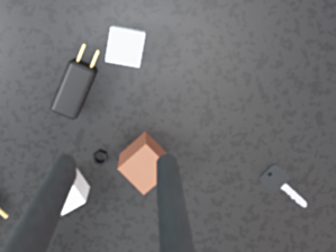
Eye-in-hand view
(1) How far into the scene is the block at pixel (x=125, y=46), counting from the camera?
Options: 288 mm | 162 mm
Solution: 288 mm
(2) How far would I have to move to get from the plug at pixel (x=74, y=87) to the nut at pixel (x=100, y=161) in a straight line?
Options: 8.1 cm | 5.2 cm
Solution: 8.1 cm
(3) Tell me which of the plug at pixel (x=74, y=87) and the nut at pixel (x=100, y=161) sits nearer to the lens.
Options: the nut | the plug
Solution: the plug
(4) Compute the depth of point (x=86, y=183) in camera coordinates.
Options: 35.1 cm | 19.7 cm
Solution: 35.1 cm
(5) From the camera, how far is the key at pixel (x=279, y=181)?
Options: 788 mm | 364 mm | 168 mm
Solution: 364 mm
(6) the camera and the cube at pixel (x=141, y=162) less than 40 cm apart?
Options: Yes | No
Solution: Yes
